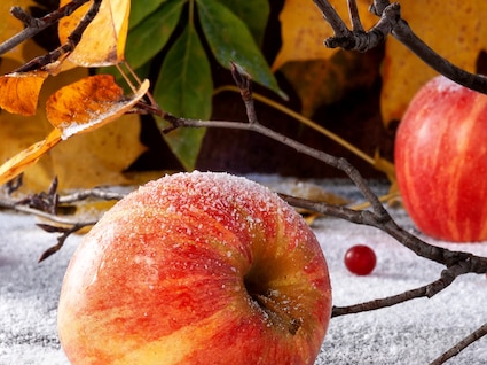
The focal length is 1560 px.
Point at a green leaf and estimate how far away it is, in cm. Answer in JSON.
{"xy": [186, 93], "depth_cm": 68.5}
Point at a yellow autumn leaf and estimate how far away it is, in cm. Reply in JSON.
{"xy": [70, 121], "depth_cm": 41.5}
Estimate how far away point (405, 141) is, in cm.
67.1
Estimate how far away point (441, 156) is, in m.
0.649
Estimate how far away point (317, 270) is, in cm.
44.2
